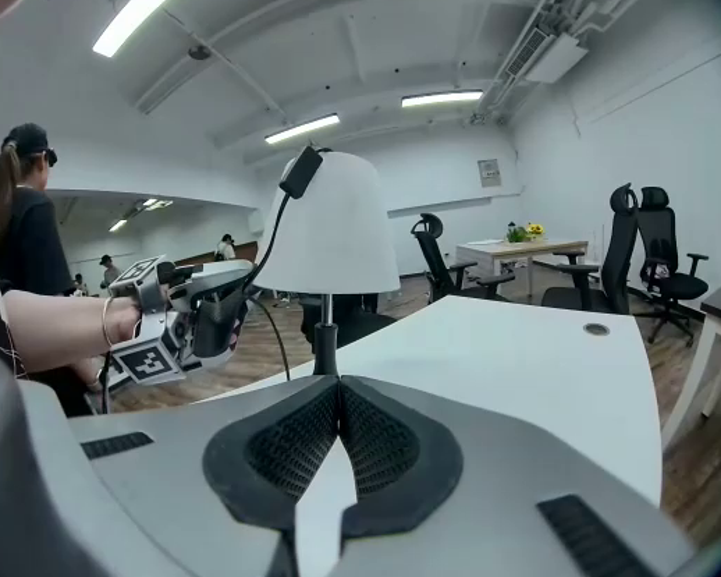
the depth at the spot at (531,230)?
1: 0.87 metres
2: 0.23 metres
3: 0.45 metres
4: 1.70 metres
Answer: 4
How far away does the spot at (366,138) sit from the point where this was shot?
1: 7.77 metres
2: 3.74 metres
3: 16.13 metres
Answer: 2
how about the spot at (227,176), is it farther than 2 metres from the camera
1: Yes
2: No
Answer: 1
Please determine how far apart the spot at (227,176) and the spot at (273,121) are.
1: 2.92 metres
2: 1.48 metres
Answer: 2
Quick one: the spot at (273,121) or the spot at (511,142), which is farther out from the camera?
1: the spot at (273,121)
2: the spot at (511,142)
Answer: 2
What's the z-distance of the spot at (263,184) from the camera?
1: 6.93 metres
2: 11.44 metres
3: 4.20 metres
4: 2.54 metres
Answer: 3
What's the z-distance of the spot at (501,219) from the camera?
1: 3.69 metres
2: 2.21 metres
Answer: 1
